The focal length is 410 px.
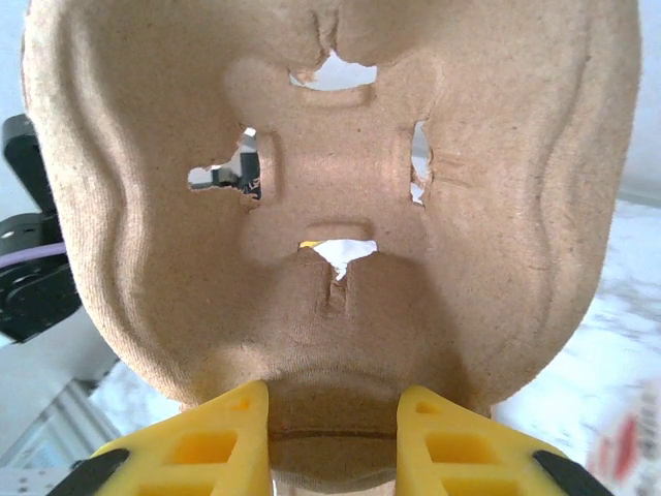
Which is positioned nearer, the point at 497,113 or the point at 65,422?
the point at 497,113

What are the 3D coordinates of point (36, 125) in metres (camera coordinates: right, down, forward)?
(-0.053, -0.023, 0.073)

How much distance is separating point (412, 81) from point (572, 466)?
0.269 feet

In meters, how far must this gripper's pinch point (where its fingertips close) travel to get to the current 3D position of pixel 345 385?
0.010

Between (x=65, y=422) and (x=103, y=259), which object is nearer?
(x=103, y=259)

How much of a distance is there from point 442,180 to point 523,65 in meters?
0.032

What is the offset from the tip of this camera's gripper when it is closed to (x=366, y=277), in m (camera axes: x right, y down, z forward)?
(0.009, -0.029, 0.013)

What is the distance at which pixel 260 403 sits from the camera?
0.079 m

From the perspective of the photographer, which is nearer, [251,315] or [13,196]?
[251,315]

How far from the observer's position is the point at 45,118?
0.234ft

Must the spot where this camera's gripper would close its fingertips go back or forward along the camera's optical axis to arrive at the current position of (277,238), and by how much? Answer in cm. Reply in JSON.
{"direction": "forward", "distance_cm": 2.1}

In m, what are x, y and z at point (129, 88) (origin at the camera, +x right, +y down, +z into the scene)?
(-0.038, -0.031, 0.077)

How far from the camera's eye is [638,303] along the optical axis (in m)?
0.517

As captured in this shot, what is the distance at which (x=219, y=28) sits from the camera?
0.086m

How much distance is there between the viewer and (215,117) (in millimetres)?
97

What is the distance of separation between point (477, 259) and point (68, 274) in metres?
0.277

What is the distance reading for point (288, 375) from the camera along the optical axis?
0.288 ft

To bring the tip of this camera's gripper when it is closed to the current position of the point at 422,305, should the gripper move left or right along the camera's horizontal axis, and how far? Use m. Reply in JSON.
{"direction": "right", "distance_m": 0.022}

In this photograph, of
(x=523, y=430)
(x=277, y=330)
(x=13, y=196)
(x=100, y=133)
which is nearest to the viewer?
(x=100, y=133)

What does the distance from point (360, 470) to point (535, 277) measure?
54mm

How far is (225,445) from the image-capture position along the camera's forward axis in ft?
0.234

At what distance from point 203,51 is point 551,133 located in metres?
0.072

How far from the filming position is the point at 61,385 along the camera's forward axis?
761mm

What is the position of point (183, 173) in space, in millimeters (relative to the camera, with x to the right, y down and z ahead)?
(-32, -17, 89)

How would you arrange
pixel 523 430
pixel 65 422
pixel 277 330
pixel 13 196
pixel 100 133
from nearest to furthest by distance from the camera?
1. pixel 100 133
2. pixel 277 330
3. pixel 523 430
4. pixel 13 196
5. pixel 65 422

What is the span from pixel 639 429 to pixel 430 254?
0.503m

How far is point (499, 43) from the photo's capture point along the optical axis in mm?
76
